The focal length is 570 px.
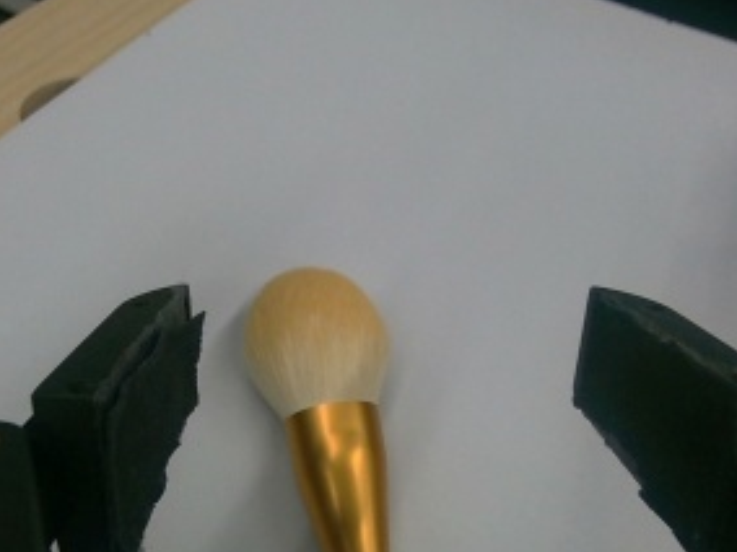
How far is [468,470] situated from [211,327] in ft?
0.338

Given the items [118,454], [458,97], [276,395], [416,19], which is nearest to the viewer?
[118,454]

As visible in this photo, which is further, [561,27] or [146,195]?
[561,27]

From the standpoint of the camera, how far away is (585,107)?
30.9 cm

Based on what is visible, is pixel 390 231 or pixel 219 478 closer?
pixel 219 478

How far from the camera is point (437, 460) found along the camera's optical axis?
0.188 m

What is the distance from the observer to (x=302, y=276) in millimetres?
184

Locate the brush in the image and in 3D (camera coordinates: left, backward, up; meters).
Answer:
(323, 364), at (0.014, -0.171, -0.027)

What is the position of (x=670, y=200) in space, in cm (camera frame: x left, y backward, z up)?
(-14.3, -27.6, 3.6)

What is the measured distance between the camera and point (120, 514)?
6.7cm

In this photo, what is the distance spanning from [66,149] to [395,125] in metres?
0.154

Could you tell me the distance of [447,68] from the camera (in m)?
0.314

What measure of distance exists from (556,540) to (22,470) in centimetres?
16.7

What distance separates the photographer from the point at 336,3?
33.8 cm

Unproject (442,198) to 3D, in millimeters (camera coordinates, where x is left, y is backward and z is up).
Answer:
(-33, -257, 35)

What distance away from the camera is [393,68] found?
0.308 metres

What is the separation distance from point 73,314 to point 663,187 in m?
0.268

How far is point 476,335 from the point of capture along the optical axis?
0.218 meters
